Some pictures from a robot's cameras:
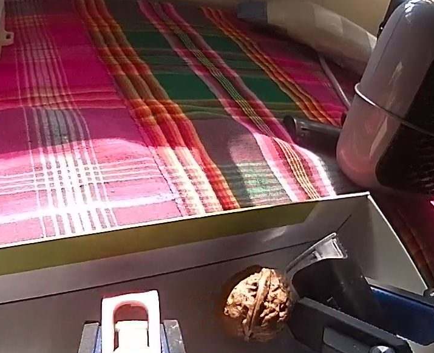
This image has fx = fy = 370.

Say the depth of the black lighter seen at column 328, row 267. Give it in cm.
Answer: 13.8 cm.
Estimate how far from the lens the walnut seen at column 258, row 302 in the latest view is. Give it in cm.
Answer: 12.7 cm.
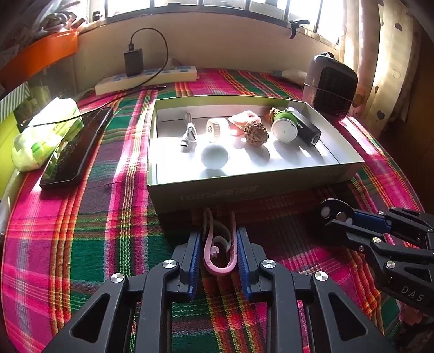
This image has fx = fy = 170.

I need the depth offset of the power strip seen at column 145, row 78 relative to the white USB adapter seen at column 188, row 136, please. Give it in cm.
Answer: 14.2 cm.
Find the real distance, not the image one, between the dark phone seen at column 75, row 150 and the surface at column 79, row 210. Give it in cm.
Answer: 9.1 cm.
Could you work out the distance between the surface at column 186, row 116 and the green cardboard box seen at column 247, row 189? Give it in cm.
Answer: 13.4 cm.
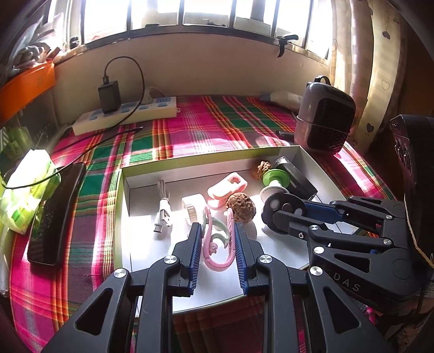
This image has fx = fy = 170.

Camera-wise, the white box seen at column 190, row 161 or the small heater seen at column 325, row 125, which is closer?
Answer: The white box.
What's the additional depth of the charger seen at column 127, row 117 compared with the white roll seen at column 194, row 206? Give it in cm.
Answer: 14.1 cm.
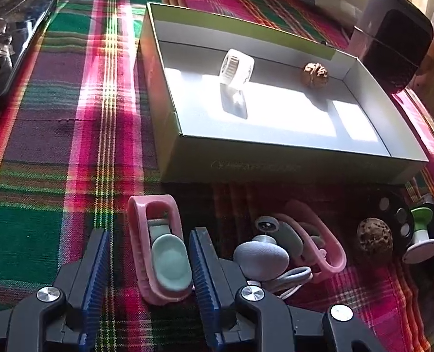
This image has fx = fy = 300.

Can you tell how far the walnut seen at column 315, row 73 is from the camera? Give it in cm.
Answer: 26.0 cm.
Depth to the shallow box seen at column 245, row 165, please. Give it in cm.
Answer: 15.4 cm.
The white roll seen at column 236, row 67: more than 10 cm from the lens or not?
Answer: Yep.
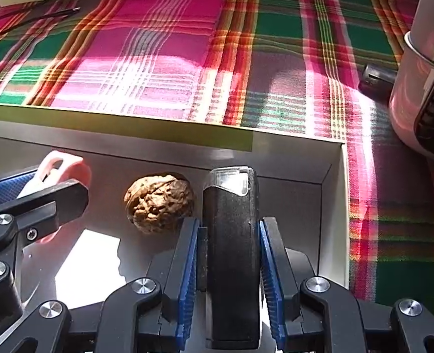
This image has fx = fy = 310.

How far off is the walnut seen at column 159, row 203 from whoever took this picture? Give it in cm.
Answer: 12.0 cm.
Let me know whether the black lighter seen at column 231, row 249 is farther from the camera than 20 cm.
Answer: Nope.
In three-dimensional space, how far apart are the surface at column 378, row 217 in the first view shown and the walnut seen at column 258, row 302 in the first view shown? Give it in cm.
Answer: 8.2 cm.
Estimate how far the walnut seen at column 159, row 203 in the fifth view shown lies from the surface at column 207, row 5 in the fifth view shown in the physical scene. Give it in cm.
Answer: 19.6 cm.
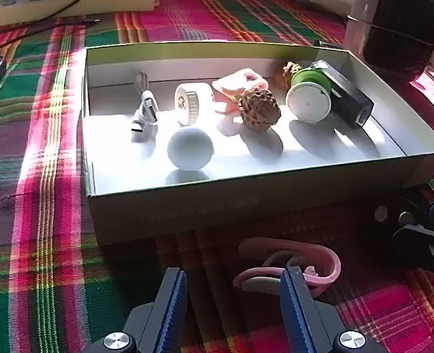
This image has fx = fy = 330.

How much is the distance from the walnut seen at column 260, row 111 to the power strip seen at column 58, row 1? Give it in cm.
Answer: 31.2 cm.
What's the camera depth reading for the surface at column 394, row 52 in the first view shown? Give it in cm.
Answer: 18.6 cm.
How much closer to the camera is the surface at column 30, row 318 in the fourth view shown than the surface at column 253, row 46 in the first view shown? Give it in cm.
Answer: 30.6 cm.
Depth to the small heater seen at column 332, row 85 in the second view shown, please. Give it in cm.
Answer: 24.2 cm.
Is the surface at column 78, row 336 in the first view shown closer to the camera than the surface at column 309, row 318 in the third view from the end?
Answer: Nope.
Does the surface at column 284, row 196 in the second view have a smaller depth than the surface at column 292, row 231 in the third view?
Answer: Nope.
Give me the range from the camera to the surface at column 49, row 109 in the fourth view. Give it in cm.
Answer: 15.3 cm.
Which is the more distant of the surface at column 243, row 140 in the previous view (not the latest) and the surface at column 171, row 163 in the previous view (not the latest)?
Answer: The surface at column 171, row 163 in the previous view (not the latest).
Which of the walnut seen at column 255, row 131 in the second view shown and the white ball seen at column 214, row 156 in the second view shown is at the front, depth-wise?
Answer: The white ball.
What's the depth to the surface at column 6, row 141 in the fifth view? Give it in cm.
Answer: 16.9 cm.
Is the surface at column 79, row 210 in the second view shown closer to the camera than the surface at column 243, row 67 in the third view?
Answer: Yep.
